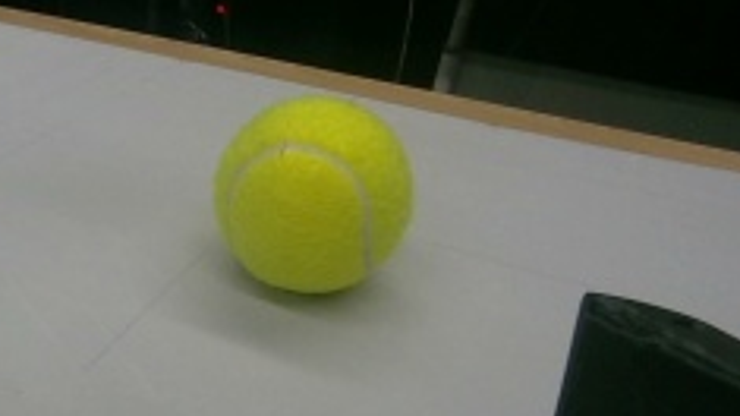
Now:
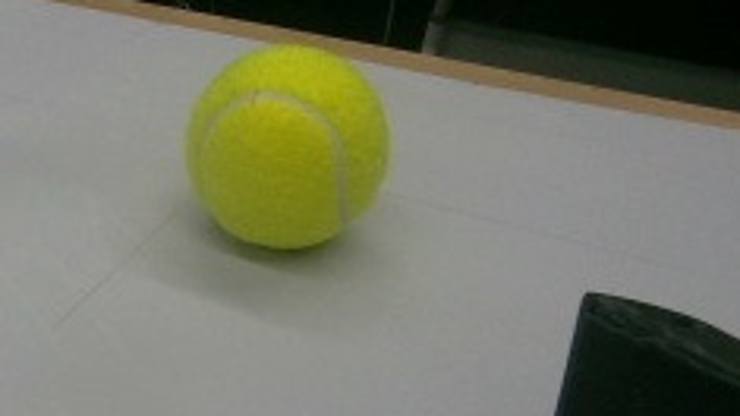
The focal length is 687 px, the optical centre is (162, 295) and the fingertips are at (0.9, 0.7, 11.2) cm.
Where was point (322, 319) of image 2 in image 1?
[348, 365]
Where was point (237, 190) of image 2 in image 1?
[265, 237]
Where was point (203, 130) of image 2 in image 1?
[232, 179]
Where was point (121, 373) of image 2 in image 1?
out of view
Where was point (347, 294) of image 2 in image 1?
[371, 339]
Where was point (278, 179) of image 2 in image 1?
[306, 228]
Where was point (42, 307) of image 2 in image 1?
[72, 347]
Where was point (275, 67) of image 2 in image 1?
[303, 120]
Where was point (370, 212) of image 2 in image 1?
[394, 258]
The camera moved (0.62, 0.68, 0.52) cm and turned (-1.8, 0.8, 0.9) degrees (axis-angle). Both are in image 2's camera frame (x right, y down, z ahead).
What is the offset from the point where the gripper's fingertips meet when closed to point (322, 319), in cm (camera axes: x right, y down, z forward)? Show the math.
In image 1: (348, 365)
Lens distortion: small
With the camera's turn undone = (348, 365) rotated by (1.8, -0.8, -0.9) degrees = (338, 340)
Shift in y = 340 - 319 = 21 px
Pixels from centre = 340 - 295 = 45 px
Depth = (focal length · move down - pixels from centre · move ahead) / shift = (687 · 0.68 - 45 · 0.52) / 21 = (467.16 - 23.4) / 21 = 443.76 / 21 = 21.1 cm
Right of the camera = (x - centre x) · depth / focal length = (322 - 162) · 21.1 / 687 = 4.9 cm
Down from the camera = (y - centre y) · depth / focal length = (319 - 295) · 21.1 / 687 = 0.7 cm
Offset = (right, down, depth) - fingertips = (4.9, 0.7, 21.1) - (0.9, 0.7, 11.2) = (4.0, 0.0, 9.9) cm
Would the fingertips close on that exact spot? no
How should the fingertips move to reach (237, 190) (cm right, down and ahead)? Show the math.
In image 1: (265, 237)
Lens distortion: small
With the camera's turn undone = (265, 237) rotated by (1.8, -0.8, -0.9) degrees = (254, 214)
Shift in y = 214 - 190 = 24 px
Pixels from centre = 214 - 295 = -81 px
Depth = (focal length · move down - pixels from centre · move ahead) / shift = (687 · 0.68 - (-81) · 0.52) / 24 = (467.16 - (-42.12)) / 24 = 509.28 / 24 = 21.2 cm
Right of the camera = (x - centre x) · depth / focal length = (237 - 162) · 21.2 / 687 = 2.3 cm
Down from the camera = (y - centre y) · depth / focal length = (190 - 295) · 21.2 / 687 = -3.2 cm
Offset = (right, down, depth) - fingertips = (2.3, -3.2, 21.2) - (0.9, 0.7, 11.2) = (1.4, -3.9, 10.0) cm
Would the fingertips close on that exact spot? no
